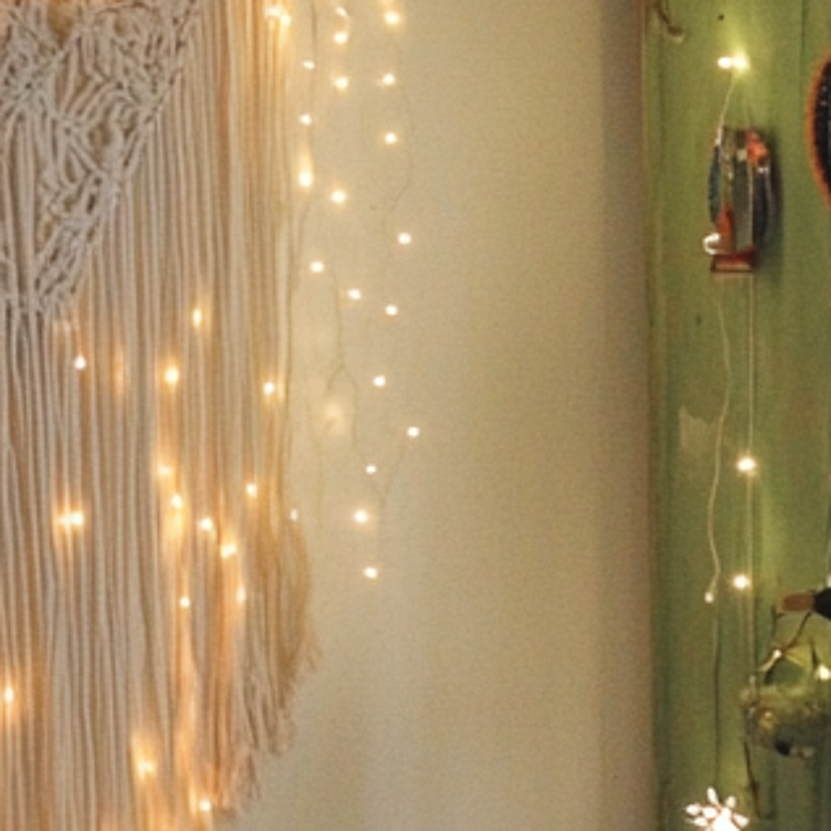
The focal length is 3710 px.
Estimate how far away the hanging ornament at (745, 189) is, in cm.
337.5
